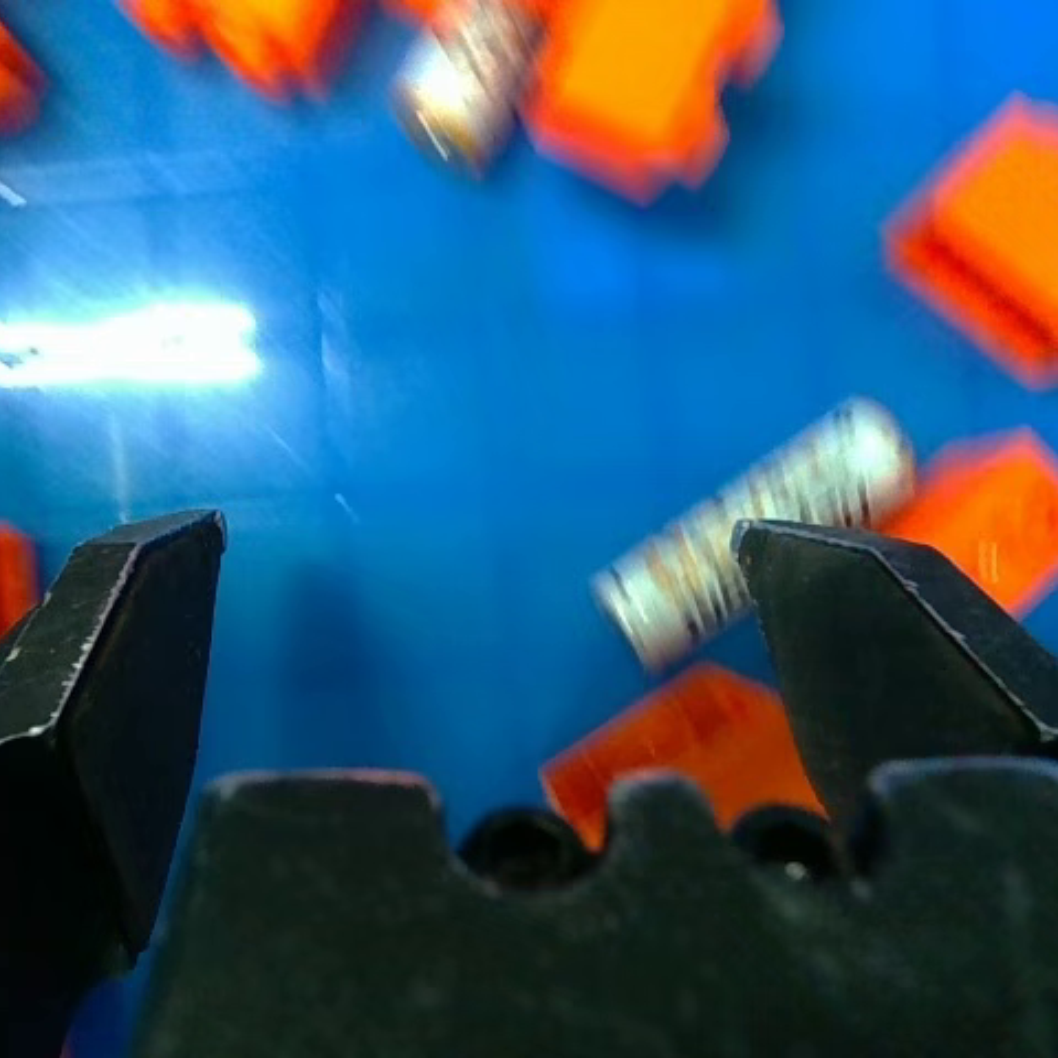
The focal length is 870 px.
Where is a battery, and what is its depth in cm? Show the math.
Pixel: (845, 472)
Opposite edges: (622, 628), (903, 434)
Apparent size = √((903 − 622)² + (628 − 434)²) = 341 px
True size ≈ 4.8 cm
Distance from the camera = focal length × true size / apparent size = 870 × 4.8 / 341 = 12.2 cm
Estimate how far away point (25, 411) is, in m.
0.124
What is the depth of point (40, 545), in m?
0.122
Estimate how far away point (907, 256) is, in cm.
12.1
